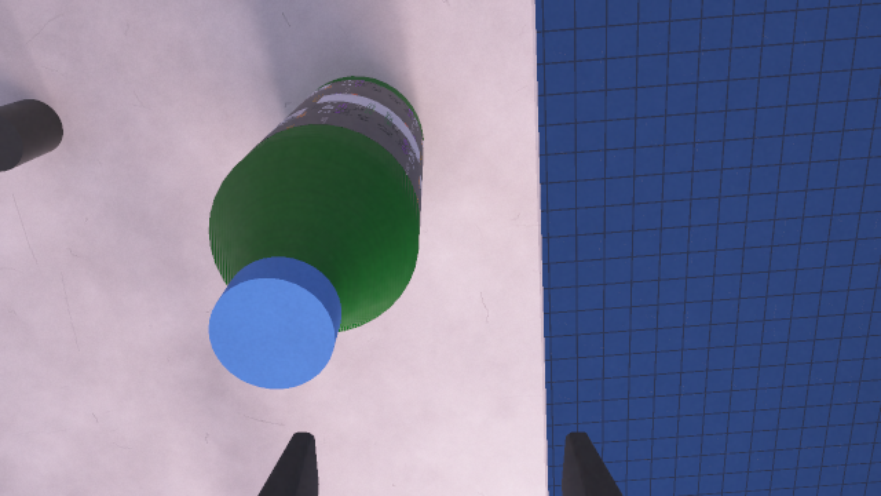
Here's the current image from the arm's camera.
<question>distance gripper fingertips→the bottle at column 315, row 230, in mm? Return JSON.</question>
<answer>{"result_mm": 94}</answer>
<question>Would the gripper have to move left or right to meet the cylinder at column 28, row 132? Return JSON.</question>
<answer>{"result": "left"}</answer>
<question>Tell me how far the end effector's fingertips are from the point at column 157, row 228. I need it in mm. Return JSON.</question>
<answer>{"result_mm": 312}</answer>
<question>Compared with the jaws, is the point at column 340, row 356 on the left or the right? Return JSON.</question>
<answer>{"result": "left"}</answer>
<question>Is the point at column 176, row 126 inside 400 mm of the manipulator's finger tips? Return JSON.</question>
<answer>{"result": true}</answer>
